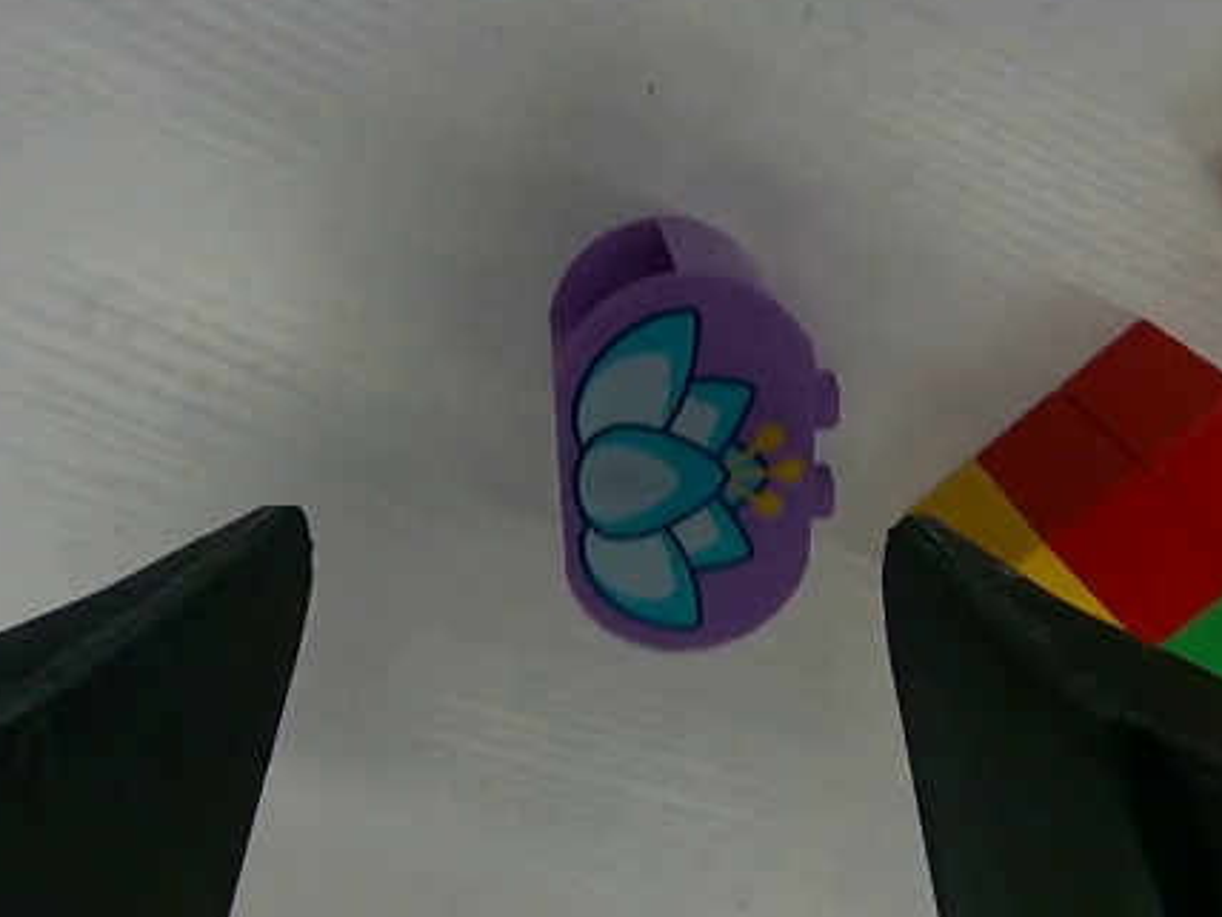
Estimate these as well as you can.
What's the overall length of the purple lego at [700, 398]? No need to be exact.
3 inches

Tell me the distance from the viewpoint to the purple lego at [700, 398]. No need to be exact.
6 inches

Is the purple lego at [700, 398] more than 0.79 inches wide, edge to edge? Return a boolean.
true

